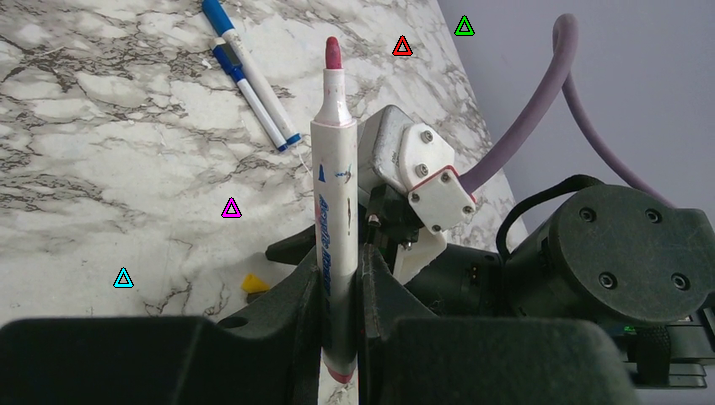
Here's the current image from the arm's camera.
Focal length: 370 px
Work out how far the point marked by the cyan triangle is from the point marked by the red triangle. Going straight from the point marked by the cyan triangle to the point marked by the red triangle covers 54.7 centimetres.
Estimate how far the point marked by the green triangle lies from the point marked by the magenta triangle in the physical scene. The straight-line distance between the point marked by the magenta triangle and the point marked by the green triangle is 77.7 centimetres.
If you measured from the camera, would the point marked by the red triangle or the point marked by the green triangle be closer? From the camera's viewpoint, the closer of the point marked by the red triangle and the point marked by the green triangle is the point marked by the red triangle.
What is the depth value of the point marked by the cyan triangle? The point marked by the cyan triangle is at a depth of 21.6 centimetres.
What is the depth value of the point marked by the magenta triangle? The scene depth at the point marked by the magenta triangle is 28.4 centimetres.
